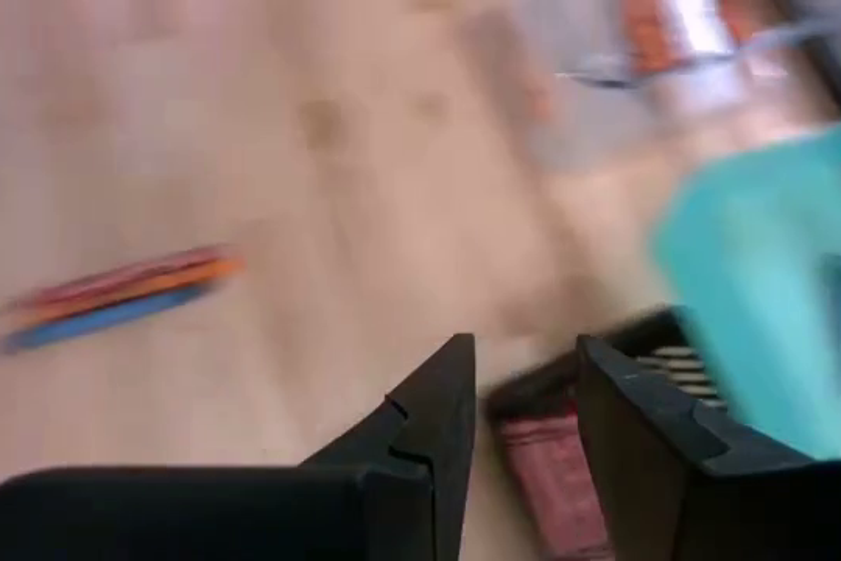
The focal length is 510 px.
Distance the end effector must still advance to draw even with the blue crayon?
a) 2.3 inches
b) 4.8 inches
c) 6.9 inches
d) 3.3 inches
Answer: b
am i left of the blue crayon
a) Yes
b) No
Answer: b
